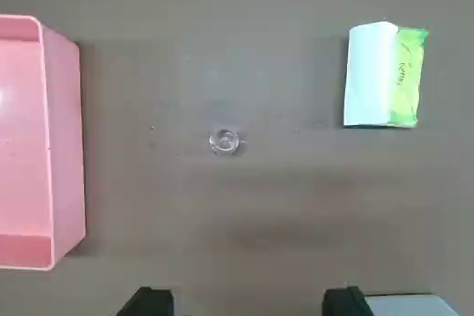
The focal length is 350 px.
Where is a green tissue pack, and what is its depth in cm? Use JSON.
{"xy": [386, 76], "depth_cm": 45.6}
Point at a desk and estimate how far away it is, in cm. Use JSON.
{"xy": [279, 226], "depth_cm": 56.7}
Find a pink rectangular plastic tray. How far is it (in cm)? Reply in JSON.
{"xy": [65, 143], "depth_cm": 48.2}
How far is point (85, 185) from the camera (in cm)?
55.3
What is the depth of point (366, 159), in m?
0.549
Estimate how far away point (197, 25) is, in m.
0.512
